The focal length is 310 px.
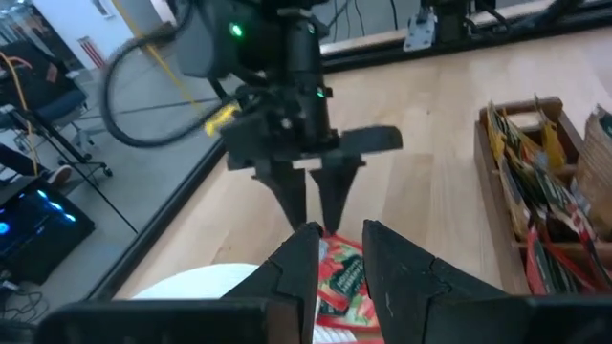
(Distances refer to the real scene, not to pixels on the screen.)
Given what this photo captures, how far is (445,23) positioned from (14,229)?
8.125ft

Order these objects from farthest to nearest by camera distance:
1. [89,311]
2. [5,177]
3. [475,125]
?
[5,177], [475,125], [89,311]

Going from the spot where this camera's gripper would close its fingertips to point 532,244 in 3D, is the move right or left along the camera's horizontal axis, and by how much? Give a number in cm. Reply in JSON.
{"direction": "right", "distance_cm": 12.9}

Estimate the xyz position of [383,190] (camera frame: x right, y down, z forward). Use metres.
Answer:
(0.088, 0.018, 0.363)

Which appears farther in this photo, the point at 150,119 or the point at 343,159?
the point at 150,119

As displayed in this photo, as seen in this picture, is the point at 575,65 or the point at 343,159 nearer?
the point at 343,159

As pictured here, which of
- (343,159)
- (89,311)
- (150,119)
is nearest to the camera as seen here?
(89,311)

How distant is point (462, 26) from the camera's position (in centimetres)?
54.0

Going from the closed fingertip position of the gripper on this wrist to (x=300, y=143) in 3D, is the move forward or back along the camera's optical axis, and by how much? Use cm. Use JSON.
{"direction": "forward", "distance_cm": 15.7}

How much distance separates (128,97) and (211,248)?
198.68 inches

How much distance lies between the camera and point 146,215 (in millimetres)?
2108

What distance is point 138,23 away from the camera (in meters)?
5.45

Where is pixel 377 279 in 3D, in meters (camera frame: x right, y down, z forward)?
(0.020, 0.030, 0.088)

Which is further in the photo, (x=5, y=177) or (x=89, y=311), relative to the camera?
(x=5, y=177)

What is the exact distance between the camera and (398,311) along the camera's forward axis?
74 millimetres

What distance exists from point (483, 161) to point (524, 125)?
69 mm

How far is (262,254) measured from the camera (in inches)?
13.72

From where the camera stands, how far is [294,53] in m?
0.27

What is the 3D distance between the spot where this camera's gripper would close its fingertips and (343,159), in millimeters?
149

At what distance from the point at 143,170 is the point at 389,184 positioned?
2.73 m

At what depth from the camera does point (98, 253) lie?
6.422ft

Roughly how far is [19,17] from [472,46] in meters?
6.26

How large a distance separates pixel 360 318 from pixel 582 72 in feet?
1.43

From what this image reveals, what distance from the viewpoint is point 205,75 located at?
0.733 ft

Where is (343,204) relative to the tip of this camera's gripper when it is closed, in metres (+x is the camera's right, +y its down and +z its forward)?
(0.023, 0.009, 0.182)

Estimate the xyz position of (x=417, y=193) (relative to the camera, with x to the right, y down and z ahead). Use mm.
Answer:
(121, 20, 343)

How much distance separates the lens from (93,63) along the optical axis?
5420 millimetres
